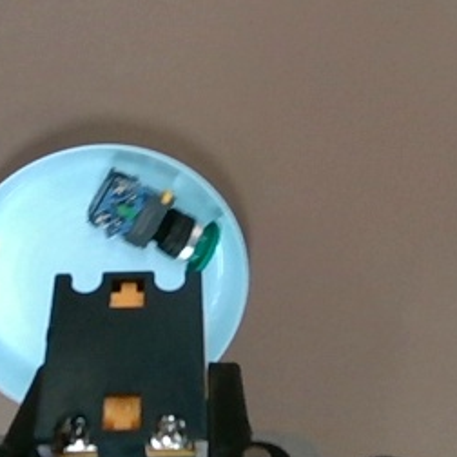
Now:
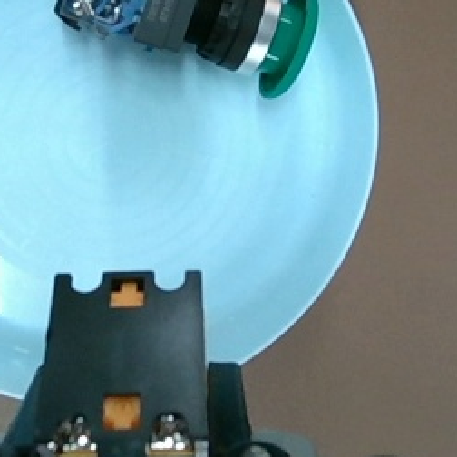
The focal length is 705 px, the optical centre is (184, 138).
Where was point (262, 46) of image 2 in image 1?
[190, 248]
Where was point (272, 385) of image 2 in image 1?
hidden
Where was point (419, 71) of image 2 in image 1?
[280, 263]
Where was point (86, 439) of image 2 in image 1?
moved
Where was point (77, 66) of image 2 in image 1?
[93, 237]
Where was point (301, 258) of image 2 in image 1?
hidden
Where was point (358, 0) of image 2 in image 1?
[250, 222]
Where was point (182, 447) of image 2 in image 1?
moved
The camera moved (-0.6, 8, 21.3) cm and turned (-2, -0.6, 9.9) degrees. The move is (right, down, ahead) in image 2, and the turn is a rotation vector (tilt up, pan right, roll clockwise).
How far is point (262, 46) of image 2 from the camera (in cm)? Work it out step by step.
In image 1: (190, 248)
Lens distortion: small
Without the rotation = (190, 248) rotated by (2, 0.6, -9.9) degrees = (214, 220)
Shift in y = 220 - 46 = 174 px
Pixels from centre = 220 - 138 = 82 px
Depth = (focal length * move down - pixels from centre * move ahead) / shift = (705 * 8 - 82 * 21.3) / 174 = (5640 - 1746.6) / 174 = 3893.4 / 174 = 22.4 cm
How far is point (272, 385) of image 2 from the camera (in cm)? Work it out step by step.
In image 1: hidden, so can't triangulate
Depth by eye ≈ 28.0 cm
